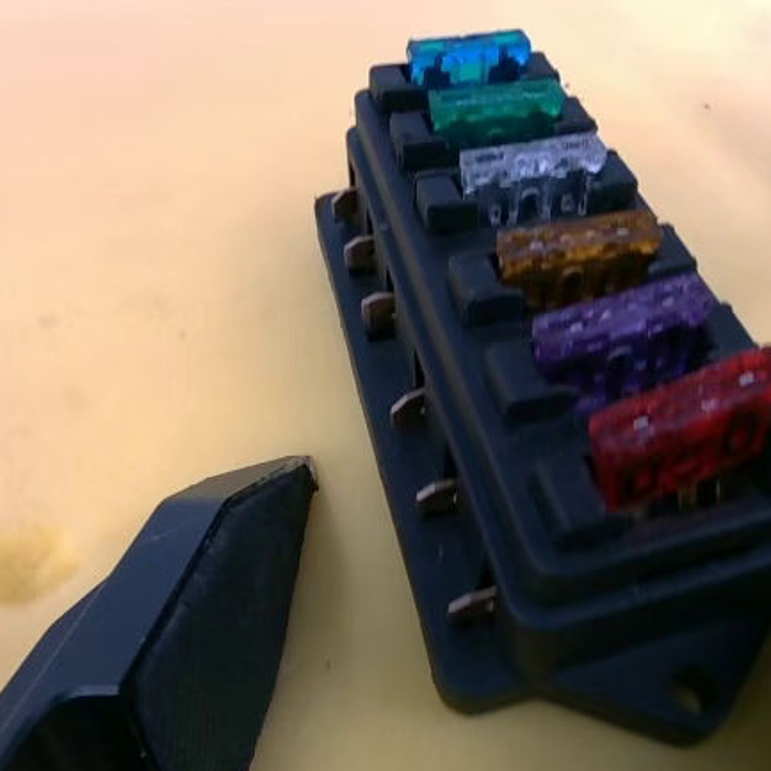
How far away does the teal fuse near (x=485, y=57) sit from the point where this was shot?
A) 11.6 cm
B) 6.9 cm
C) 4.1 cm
A
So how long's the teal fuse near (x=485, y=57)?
2.0 cm
